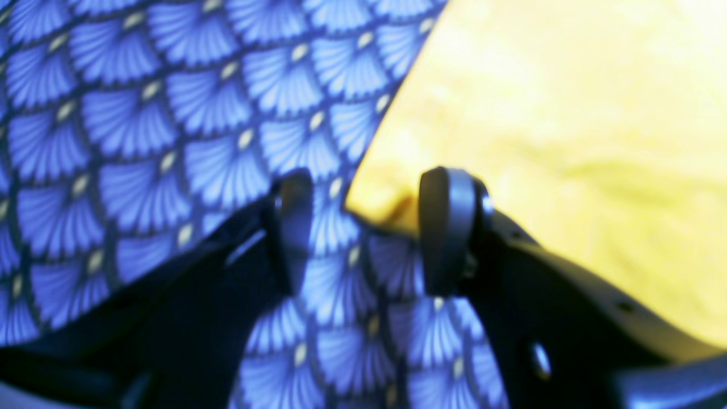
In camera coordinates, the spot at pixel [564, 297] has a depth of 6 cm.
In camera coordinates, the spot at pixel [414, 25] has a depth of 13 cm.
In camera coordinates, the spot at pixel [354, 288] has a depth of 12 cm.
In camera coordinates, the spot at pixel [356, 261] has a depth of 12 cm.
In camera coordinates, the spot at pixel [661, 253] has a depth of 14 cm.
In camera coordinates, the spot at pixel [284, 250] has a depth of 9 cm.
